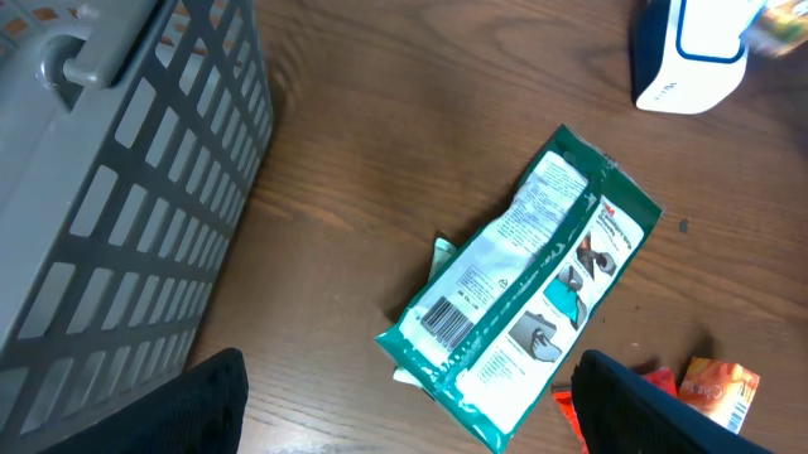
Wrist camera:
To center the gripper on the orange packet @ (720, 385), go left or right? Right, that's it.
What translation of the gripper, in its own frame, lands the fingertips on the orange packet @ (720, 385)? The gripper should go 26.9 centimetres right, 20.2 centimetres down and 18.2 centimetres forward.
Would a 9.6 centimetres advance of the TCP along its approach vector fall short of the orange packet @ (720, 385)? yes
